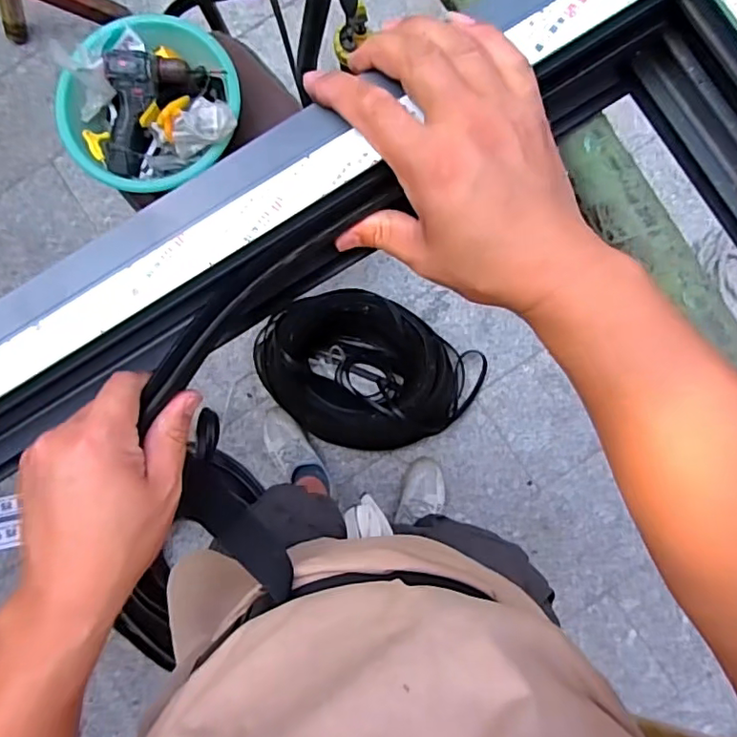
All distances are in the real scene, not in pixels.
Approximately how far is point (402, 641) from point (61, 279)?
28.4cm

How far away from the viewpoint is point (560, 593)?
1415 millimetres

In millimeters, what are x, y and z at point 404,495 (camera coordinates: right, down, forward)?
(88, 315, 1395)

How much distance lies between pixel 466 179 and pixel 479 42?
0.08 metres

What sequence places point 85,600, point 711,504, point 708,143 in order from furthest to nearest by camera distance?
point 708,143 > point 85,600 > point 711,504

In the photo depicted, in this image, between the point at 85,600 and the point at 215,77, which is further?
the point at 215,77

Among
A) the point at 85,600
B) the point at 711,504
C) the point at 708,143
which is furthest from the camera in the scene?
the point at 708,143

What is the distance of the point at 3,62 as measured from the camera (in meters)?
1.55

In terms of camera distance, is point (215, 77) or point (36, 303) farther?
point (215, 77)

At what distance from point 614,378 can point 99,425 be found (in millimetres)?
287

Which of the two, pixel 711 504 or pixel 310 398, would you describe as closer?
pixel 711 504

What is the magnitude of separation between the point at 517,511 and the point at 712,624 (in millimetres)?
1164

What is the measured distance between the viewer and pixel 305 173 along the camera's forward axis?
0.33 m

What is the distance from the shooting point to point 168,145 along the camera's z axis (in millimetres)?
957

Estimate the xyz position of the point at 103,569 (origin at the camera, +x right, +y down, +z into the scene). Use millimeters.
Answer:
(-150, 114, 320)

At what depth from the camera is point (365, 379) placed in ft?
4.64

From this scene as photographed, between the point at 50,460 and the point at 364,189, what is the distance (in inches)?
9.35

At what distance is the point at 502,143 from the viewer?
299 millimetres

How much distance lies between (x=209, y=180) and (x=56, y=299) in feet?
0.37

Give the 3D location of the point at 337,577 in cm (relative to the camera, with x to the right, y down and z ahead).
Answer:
(-2.2, 15.1, 40.9)

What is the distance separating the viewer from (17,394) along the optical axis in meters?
0.34

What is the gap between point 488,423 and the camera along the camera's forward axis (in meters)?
1.45

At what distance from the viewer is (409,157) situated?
0.30 m
